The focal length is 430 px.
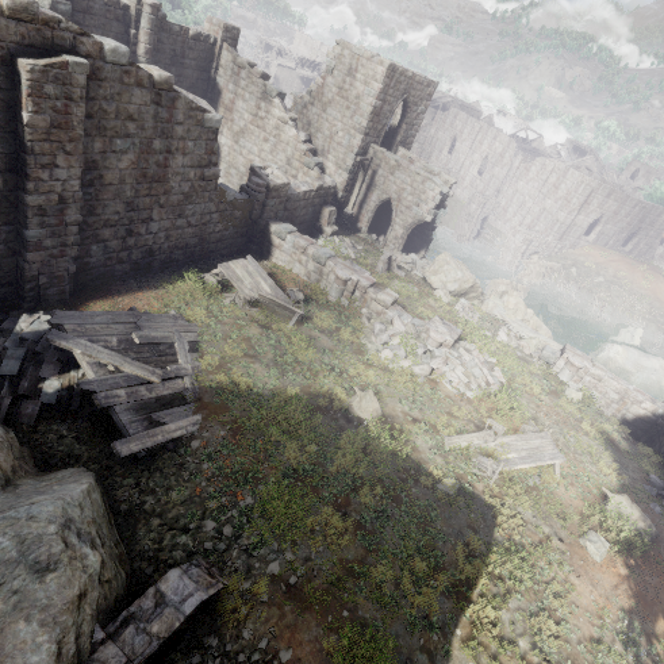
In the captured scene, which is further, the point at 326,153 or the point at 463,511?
the point at 326,153

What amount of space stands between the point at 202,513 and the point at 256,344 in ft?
20.4

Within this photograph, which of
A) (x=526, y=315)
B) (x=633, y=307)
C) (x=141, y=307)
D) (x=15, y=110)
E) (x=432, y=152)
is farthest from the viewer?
(x=432, y=152)

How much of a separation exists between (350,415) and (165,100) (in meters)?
10.8

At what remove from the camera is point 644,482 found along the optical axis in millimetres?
14017

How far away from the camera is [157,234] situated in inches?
617

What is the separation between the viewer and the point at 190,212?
1628 cm

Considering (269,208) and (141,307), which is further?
(269,208)

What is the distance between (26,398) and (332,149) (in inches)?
886

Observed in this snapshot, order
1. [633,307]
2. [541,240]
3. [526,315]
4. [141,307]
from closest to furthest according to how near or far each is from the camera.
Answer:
1. [141,307]
2. [526,315]
3. [633,307]
4. [541,240]

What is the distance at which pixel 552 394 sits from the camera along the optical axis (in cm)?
1722

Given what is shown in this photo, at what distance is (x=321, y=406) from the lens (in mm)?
12914

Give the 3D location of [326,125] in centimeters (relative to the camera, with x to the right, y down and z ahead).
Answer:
(-29, -1327, 2704)

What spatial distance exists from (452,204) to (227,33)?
39407mm

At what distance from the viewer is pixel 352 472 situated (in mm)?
11025

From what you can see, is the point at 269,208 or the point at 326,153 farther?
the point at 326,153

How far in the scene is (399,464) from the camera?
1168 cm

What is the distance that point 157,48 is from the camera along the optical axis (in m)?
21.4

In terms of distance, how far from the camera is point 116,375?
10558 millimetres

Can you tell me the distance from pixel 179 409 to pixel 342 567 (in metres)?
5.37

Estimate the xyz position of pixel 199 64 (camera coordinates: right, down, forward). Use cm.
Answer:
(-715, -1465, 2350)

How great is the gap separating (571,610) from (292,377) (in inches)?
355

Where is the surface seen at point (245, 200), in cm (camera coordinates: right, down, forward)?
(-357, -556, 1826)
